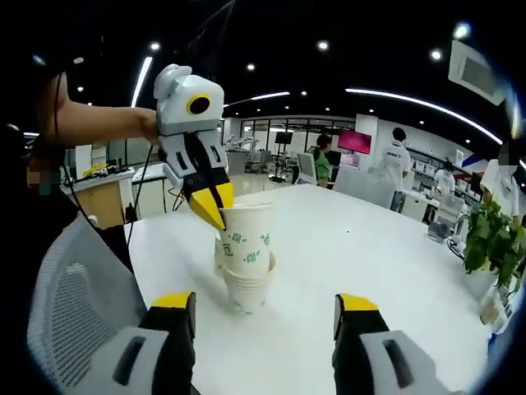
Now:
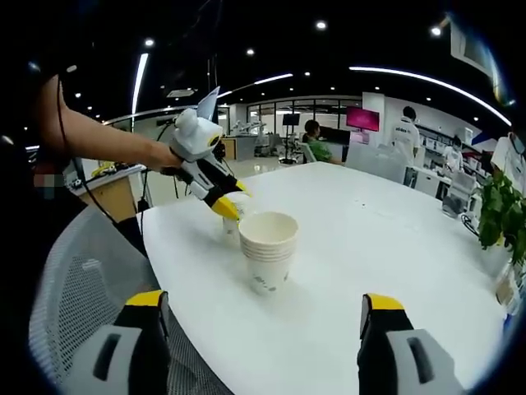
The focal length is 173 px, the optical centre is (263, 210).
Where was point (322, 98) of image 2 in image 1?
[316, 118]
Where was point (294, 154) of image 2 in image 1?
[284, 172]
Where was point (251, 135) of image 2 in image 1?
[243, 150]
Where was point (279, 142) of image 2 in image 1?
[270, 160]
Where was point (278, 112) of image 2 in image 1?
[271, 129]
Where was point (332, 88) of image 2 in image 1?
[327, 109]
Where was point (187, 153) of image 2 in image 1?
moved
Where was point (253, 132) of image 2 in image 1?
[245, 148]
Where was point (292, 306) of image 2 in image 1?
[271, 329]
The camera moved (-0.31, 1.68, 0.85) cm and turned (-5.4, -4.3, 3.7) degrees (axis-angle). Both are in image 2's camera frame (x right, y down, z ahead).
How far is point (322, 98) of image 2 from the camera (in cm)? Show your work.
Same point in image 1: (316, 118)
Lens distortion: too large to triangulate
Estimated depth ≈ 457.9 cm
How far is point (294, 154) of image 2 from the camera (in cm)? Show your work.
Same point in image 1: (284, 172)
Lens distortion: small
With the camera's turn undone = (284, 172) rotated by (5.4, 4.3, -3.7) degrees = (295, 152)
Parallax in y = 152 - 154 = -2 px, too small to triangulate
Estimated depth ≈ 490.6 cm
